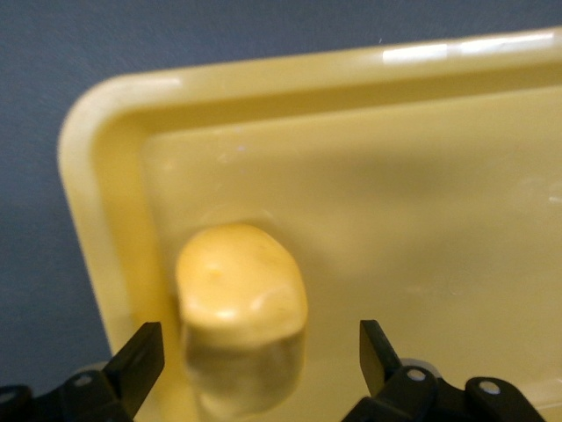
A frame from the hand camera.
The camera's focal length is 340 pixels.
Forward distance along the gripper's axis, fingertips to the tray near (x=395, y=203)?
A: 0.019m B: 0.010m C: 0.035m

C

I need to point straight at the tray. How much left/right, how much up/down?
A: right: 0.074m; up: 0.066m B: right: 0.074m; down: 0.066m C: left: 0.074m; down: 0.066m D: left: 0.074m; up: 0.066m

A

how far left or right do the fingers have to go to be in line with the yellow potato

left: 0.008m

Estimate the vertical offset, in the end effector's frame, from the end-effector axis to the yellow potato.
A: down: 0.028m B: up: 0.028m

B

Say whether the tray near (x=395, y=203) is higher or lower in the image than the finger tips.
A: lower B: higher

B

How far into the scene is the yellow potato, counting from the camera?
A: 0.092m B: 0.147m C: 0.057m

B

